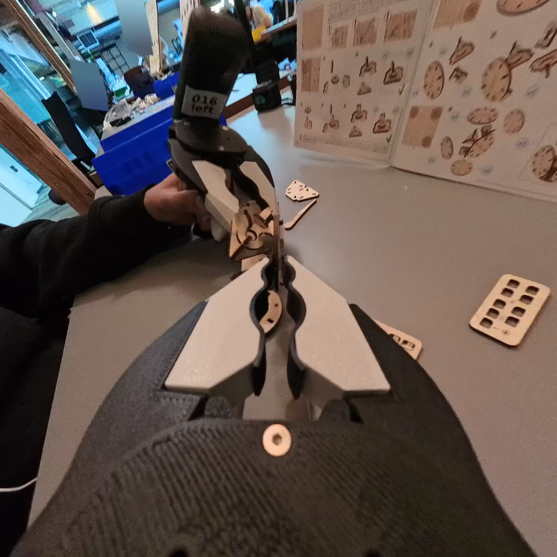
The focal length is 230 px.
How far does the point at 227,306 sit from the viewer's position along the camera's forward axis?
0.093 metres

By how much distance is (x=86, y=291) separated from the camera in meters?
0.342

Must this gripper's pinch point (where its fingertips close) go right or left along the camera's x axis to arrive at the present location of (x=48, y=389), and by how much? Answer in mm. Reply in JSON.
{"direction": "left", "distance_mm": 244}

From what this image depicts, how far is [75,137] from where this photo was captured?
1.958 meters

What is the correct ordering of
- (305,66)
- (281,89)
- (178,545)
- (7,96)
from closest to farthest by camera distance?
(178,545) → (305,66) → (281,89) → (7,96)

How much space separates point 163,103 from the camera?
4.860ft

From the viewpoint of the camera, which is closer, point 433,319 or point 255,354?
point 255,354

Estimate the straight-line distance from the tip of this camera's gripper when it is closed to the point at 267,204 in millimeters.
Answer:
83

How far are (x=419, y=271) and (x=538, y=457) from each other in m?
0.124

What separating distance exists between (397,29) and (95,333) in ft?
1.531

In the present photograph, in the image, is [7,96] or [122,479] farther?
[7,96]

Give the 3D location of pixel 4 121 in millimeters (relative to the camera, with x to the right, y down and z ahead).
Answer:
(-1517, -873, 1296)

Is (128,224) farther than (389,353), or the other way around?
(128,224)

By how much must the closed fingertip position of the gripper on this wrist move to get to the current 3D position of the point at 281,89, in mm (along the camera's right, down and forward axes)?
(11, -604, 612)

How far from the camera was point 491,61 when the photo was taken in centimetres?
19.9

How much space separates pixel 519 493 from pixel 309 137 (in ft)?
1.402

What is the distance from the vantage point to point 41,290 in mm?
329

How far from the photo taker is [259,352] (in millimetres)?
74

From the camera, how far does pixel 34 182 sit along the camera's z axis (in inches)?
184.27

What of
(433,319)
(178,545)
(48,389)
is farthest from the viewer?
(48,389)

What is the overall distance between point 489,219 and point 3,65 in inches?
290.66

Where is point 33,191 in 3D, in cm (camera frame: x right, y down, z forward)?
(-465.2, -165.9, 443.2)

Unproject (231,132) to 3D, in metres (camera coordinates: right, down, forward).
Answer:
(-0.051, -0.159, 0.254)

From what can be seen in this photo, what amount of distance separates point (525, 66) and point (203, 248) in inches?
13.83

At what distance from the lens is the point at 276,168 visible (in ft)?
1.341

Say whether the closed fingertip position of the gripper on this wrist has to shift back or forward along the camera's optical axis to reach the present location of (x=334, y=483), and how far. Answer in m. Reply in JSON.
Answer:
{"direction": "back", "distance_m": 0.109}

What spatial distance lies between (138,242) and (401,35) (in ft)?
1.269
